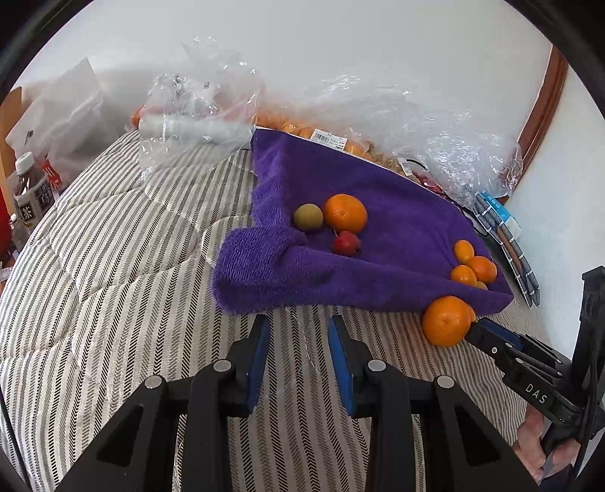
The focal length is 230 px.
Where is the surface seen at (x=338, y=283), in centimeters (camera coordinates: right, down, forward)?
(2.5, 1.4, 14.5)

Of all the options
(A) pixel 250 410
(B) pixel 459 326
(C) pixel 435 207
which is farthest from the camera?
(C) pixel 435 207

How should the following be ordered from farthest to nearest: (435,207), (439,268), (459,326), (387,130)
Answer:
1. (387,130)
2. (435,207)
3. (439,268)
4. (459,326)

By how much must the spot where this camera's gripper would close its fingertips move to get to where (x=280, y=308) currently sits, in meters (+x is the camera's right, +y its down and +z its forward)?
(-0.012, -0.005, 0.016)

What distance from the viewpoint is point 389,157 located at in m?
0.360

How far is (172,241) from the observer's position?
0.495 feet

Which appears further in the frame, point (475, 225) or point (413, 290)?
point (475, 225)

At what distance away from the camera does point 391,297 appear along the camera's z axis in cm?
15.8

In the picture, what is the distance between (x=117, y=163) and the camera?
0.187 m

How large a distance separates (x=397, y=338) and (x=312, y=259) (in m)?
0.094

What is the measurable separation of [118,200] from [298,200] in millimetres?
168

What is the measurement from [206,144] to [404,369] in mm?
278

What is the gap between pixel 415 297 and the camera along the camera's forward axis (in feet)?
0.529

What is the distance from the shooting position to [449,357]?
160 mm

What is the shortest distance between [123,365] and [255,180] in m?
0.212

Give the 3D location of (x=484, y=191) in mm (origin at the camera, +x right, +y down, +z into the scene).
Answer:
(386, -147, 351)

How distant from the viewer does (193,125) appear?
0.648 feet

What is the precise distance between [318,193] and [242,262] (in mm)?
147

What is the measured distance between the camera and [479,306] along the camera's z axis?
0.633 ft

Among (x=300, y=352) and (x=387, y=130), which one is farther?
(x=387, y=130)

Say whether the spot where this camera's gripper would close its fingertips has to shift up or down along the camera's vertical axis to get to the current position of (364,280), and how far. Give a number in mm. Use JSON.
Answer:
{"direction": "up", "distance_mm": 23}

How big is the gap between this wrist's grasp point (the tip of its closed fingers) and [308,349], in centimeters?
1.9

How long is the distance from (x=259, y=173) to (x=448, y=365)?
253 millimetres

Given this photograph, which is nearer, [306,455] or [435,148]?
[306,455]

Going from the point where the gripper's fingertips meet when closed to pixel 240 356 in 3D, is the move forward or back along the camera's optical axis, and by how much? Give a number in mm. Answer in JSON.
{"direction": "back", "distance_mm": 49}

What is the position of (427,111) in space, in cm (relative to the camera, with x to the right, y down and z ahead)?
(26.5, -31.0, 34.7)

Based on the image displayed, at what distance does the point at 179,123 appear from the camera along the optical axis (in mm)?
184
